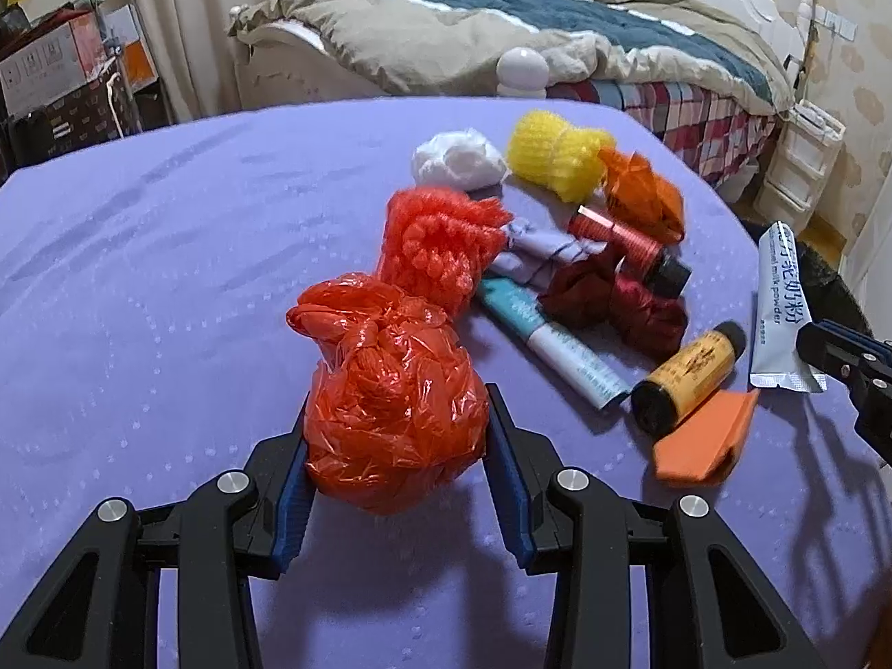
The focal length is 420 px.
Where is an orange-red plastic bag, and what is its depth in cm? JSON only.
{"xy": [397, 404], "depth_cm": 8.9}
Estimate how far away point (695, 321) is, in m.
0.176
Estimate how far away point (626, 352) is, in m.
0.168
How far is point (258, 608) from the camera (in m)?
0.102
